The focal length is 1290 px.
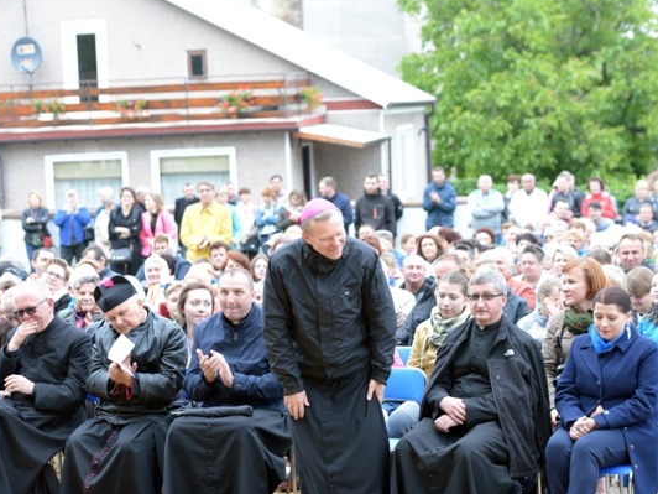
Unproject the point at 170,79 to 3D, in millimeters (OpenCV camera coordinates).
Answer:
(-3030, -3183, 24648)

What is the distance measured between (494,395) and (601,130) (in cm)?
2201

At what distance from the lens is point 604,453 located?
7154 millimetres

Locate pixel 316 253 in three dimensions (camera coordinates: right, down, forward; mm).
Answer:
(-72, 34, 7152)

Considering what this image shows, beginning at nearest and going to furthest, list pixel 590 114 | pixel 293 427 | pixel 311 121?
1. pixel 293 427
2. pixel 311 121
3. pixel 590 114

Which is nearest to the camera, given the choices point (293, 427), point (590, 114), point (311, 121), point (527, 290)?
point (293, 427)

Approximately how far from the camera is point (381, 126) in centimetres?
2447

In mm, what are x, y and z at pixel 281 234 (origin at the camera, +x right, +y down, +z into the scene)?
(-479, -124, 12993)

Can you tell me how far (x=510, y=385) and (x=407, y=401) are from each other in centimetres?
102

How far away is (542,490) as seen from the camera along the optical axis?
7676mm

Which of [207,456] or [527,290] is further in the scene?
[527,290]

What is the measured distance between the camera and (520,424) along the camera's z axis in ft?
24.2

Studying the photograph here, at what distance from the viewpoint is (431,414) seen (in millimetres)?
7693

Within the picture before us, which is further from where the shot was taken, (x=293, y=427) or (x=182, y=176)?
(x=182, y=176)

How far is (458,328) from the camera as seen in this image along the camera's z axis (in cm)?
775

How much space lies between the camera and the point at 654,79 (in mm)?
28650

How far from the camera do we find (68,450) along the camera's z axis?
7907 millimetres

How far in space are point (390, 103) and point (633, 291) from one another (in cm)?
1564

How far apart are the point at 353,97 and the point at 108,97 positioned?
4.62 m

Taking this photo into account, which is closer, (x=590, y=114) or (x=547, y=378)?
(x=547, y=378)

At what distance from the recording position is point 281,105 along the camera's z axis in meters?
23.6

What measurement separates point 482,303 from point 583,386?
75cm

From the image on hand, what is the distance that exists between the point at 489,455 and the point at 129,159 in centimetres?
1763
